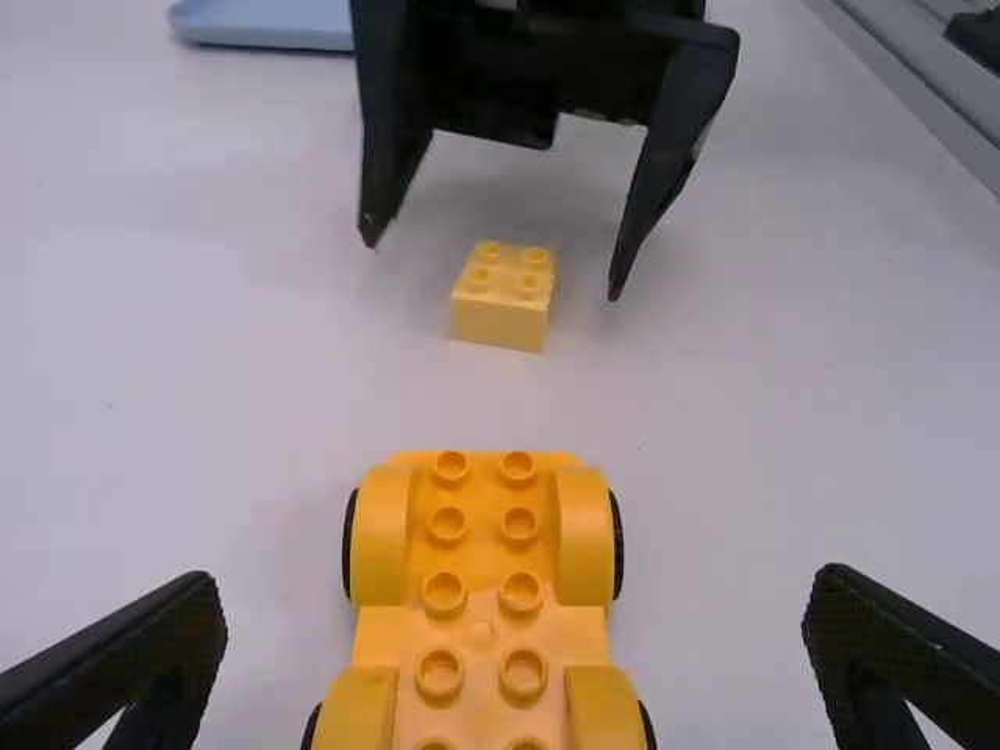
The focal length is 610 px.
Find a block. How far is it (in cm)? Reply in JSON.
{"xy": [503, 299], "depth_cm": 20.2}
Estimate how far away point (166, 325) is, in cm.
21.6
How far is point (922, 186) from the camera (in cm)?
31.8
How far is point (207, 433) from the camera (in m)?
0.183
